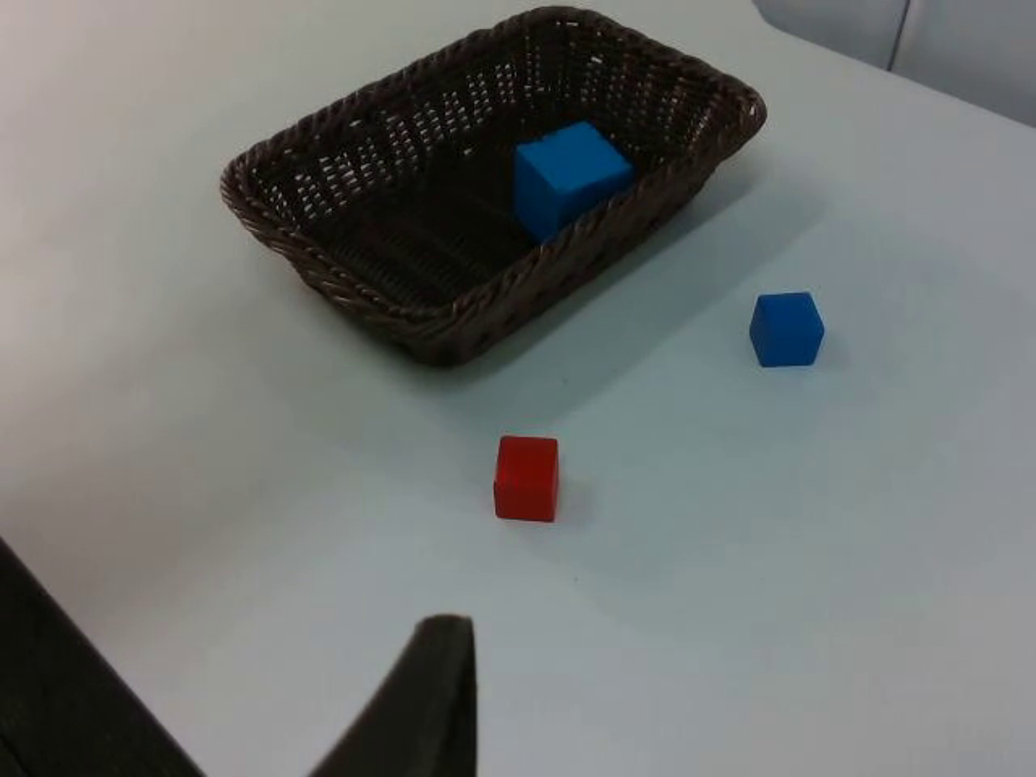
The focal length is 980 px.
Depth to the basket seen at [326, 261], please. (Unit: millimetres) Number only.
509
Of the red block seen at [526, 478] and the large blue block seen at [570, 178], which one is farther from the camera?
large blue block
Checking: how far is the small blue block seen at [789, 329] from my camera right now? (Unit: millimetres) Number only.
528
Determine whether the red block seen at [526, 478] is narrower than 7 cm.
Yep.
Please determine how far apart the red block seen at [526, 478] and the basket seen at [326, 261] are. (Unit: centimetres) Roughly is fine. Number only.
16
